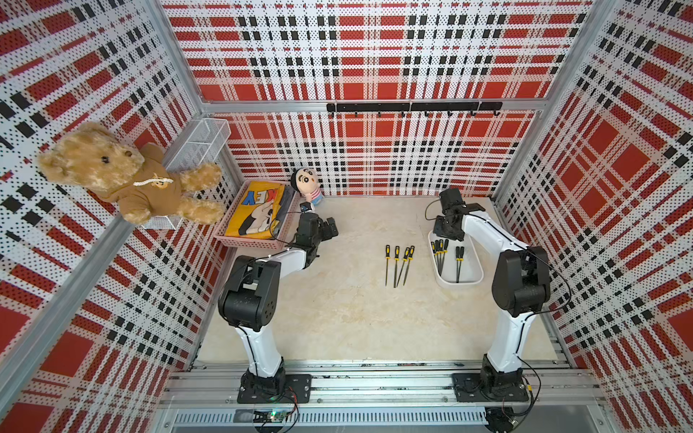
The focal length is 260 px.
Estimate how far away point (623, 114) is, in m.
0.675
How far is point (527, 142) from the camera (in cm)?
101.7
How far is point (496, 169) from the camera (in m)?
1.165
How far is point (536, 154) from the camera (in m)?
1.016
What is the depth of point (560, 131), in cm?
89.2
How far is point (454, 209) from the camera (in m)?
0.724
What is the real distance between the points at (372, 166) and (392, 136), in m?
0.170
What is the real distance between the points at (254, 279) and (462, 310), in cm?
68.8
